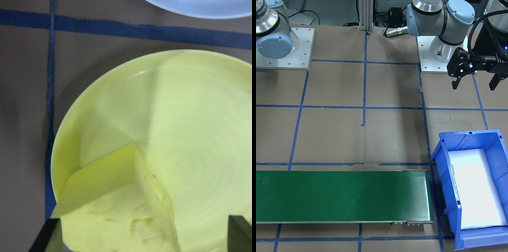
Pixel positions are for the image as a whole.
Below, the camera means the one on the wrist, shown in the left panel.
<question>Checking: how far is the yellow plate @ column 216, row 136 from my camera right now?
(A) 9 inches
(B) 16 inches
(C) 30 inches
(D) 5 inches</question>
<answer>(A) 9 inches</answer>
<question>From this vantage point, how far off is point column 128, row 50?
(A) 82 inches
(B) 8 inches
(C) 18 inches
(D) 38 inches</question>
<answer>(B) 8 inches</answer>
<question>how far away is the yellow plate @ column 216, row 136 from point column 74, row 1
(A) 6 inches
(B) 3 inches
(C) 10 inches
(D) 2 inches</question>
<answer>(A) 6 inches</answer>
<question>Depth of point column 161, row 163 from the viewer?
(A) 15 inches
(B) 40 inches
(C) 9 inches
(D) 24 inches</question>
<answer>(C) 9 inches</answer>
